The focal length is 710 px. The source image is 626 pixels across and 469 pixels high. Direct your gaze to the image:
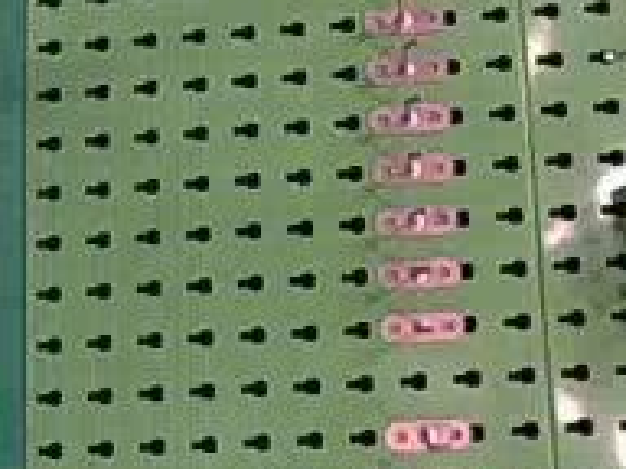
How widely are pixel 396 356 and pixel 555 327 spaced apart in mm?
151

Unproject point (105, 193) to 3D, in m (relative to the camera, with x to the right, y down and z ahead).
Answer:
(-0.206, -0.041, 0.732)

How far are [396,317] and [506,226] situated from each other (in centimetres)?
13.5

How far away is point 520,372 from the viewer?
65.0 centimetres

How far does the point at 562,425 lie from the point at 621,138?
275 millimetres

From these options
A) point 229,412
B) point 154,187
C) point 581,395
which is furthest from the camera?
point 154,187

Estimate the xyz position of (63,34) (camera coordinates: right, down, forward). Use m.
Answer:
(-0.250, -0.203, 0.738)

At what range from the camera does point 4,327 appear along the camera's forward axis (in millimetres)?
686

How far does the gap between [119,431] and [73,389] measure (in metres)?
0.061

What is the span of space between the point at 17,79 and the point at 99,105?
8.4cm

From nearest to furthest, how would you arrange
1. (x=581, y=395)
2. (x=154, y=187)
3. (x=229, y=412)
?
(x=581, y=395) → (x=229, y=412) → (x=154, y=187)

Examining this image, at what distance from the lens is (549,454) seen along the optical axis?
624mm

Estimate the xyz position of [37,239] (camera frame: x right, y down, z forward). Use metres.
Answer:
(-0.268, 0.005, 0.719)

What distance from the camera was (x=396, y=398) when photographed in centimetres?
65.0

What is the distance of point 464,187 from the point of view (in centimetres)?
66.1

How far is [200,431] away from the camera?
2.211 feet

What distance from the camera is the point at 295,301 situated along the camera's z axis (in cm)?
67.4

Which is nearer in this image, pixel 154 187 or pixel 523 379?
pixel 523 379

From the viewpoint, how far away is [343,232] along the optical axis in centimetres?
67.2

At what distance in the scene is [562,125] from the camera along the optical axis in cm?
65.3

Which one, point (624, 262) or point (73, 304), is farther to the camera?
point (73, 304)

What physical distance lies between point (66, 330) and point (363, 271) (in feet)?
0.959

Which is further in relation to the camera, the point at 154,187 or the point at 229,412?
the point at 154,187
